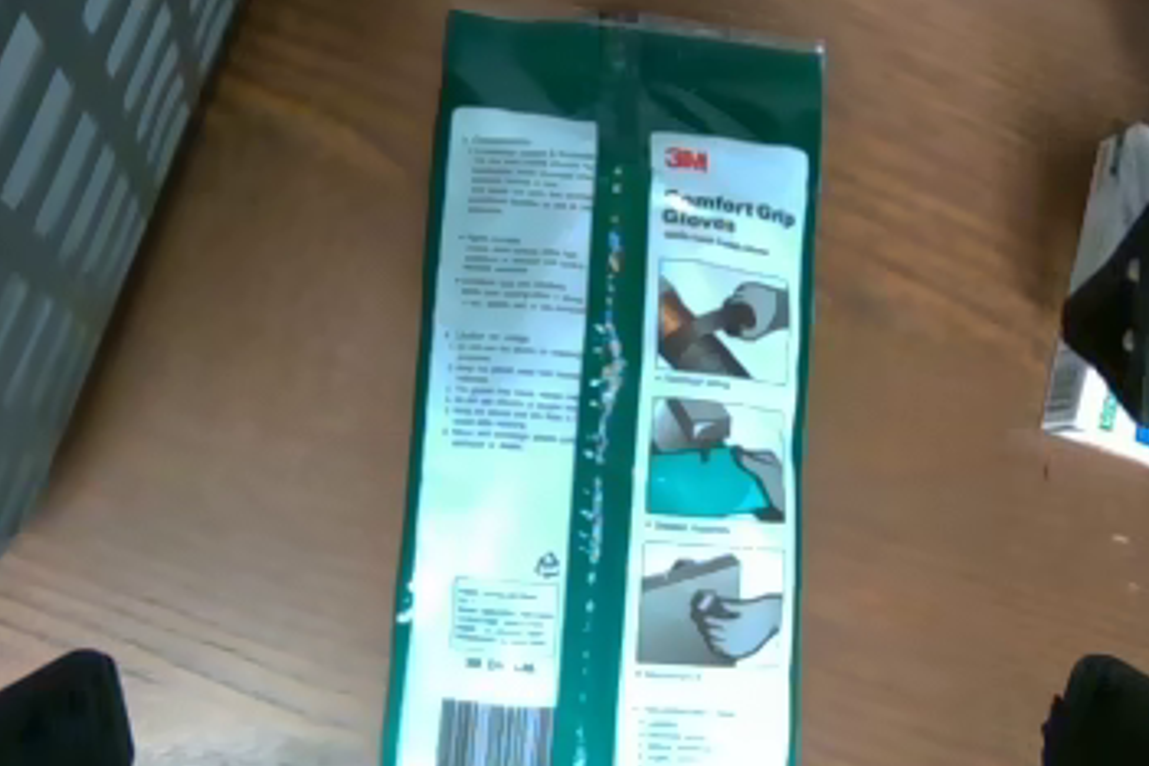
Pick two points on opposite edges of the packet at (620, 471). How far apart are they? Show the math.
Physical span ≈ 12.8 cm
Opposite edges: (412, 464), (795, 477)
Span in the image = √((795 - 412)² + (477 - 464)²) = 383 px
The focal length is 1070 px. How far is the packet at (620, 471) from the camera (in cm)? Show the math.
Depth = focal length · physical span / span in the image = 1070 · 12.8 / 383 = 35.8 cm
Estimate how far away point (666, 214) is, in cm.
36.9
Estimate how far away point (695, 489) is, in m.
0.351
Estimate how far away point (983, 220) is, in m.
0.407
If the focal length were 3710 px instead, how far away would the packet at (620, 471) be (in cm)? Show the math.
Depth = focal length · physical span / span in the image = 3710 · 12.8 / 383 = 124.0 cm
